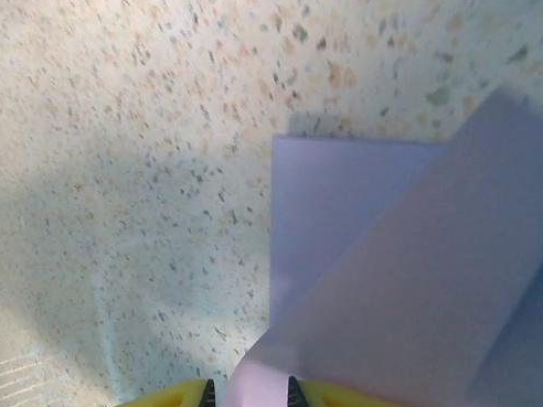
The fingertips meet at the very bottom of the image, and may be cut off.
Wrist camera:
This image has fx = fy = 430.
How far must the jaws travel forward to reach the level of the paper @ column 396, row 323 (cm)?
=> 0.9 cm
